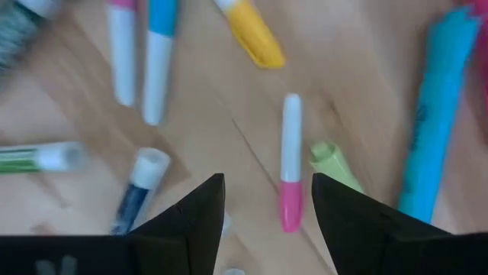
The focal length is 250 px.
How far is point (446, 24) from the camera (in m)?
0.11
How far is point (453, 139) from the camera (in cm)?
14.2
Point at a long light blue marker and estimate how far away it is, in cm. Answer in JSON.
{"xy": [431, 125], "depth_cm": 12.8}
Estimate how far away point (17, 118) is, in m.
0.15
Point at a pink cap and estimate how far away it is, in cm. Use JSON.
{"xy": [290, 206], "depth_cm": 15.2}
